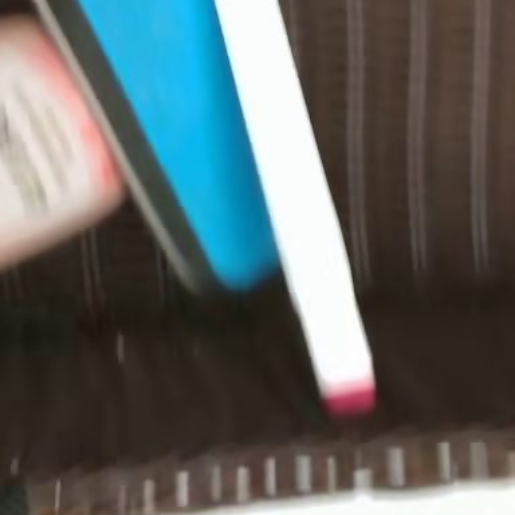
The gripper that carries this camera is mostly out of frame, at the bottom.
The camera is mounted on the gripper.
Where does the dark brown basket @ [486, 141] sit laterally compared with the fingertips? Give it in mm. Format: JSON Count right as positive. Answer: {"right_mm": 74}
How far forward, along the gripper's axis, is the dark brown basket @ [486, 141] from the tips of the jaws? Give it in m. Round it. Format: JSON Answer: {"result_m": 0.17}
